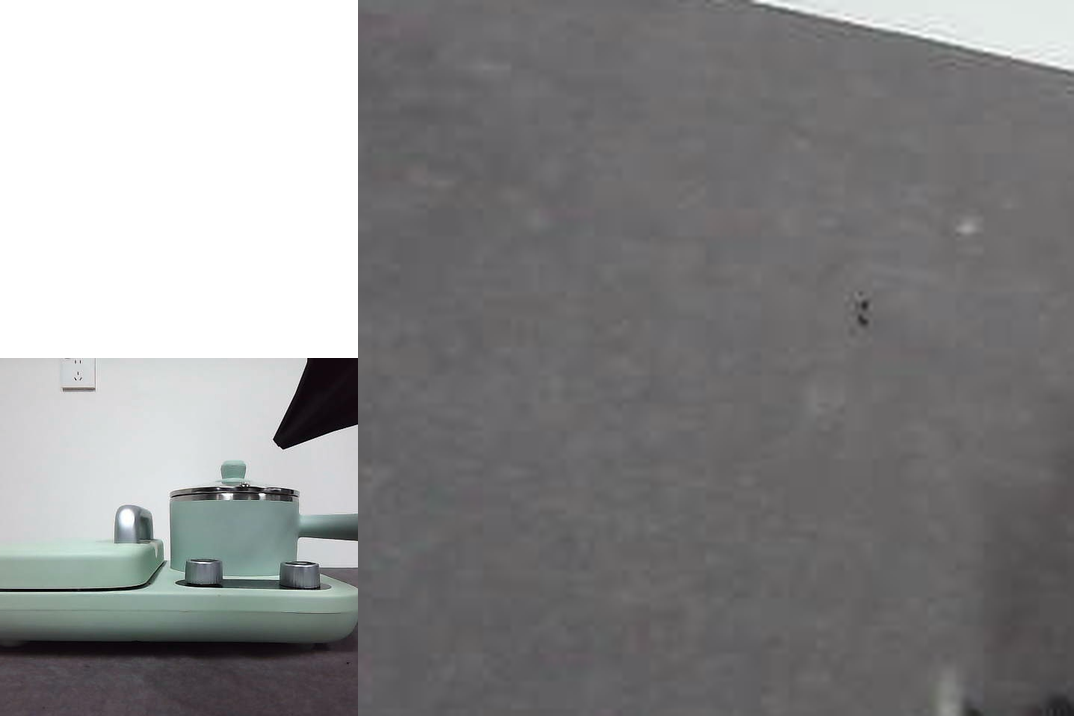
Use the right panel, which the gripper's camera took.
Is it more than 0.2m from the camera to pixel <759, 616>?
Yes.

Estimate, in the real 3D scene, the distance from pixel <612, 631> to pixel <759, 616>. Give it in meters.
Roughly 0.031m.

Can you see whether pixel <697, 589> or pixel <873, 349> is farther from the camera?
Pixel <873, 349>.

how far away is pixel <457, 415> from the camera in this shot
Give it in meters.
Roughly 0.396m.

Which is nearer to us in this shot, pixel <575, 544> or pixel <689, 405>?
Pixel <575, 544>.

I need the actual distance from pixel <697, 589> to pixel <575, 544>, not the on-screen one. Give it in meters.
Roughly 0.029m.

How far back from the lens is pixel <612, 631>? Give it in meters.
Roughly 0.334m.

